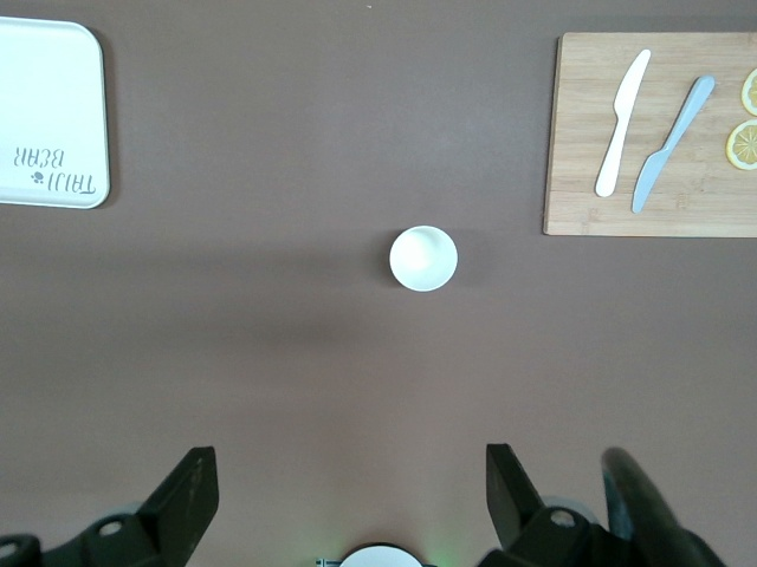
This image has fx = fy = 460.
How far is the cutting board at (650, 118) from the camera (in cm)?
54.7
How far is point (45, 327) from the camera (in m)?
0.632
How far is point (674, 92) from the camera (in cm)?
54.8
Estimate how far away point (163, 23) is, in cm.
54.9
